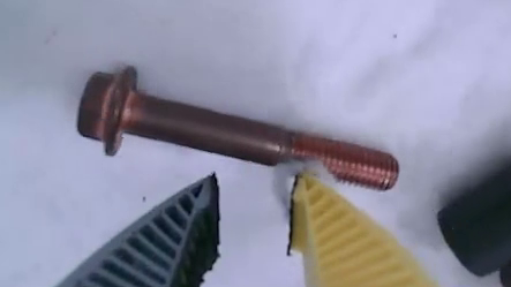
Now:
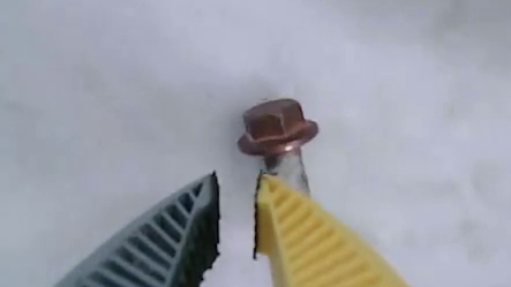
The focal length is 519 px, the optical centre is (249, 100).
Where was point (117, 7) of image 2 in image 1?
out of view
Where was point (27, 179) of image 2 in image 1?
out of view
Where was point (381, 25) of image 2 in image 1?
out of view
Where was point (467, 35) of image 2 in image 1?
out of view
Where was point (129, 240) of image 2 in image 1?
on the gripper
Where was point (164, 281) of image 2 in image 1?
on the gripper
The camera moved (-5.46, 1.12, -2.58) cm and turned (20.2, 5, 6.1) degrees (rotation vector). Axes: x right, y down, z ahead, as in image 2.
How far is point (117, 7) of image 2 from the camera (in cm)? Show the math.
In image 1: out of view, so can't triangulate
Depth ≈ 14.3 cm
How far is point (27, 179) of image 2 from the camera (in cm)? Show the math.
In image 1: out of view, so can't triangulate
Depth ≈ 14.7 cm
